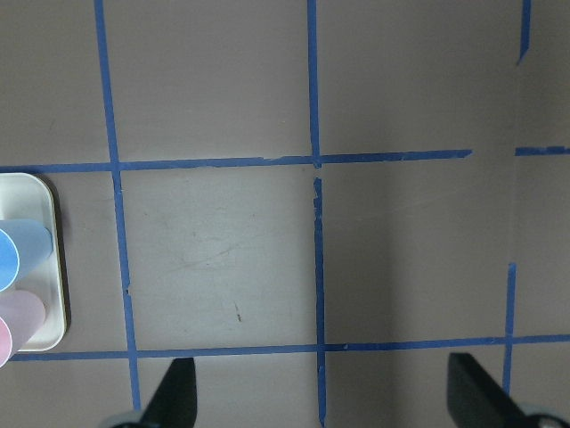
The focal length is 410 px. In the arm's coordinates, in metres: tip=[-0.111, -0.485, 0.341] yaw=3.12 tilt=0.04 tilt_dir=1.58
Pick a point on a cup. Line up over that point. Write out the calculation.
Cup: at (27, 245)
Spot straight below the gripper: (297, 220)
Offset right in the image: about -0.304 m
Offset up in the image: about -0.020 m
Image right, in the arm's axes = (cos(yaw), sin(yaw)) = (cos(3.12), sin(3.12)) = (-1.000, 0.022)
Image up, in the arm's axes = (-sin(yaw), cos(yaw)) = (-0.022, -1.000)
Move = offset right * image right + offset up * image up = -0.304 * (-1.000, 0.022) + (-0.020) * (-0.022, -1.000) = (0.304, 0.013) m
New position = tip + move = (-0.111, -0.485) + (0.304, 0.013) = (0.193, -0.472) m
Length of the move = sqrt(0.304^2 + 0.013^2) = 0.304 m
Lined up before the move (within 0.02 m)? 0.304 >= 0.02, so no
